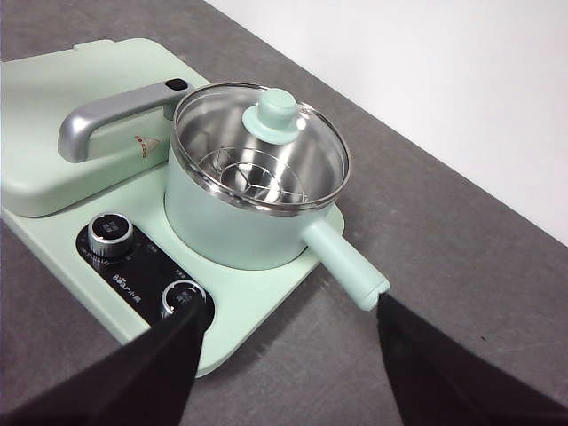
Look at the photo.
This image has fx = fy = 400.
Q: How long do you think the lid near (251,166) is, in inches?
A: ~6.0 inches
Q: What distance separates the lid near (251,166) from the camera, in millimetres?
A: ~403 millimetres
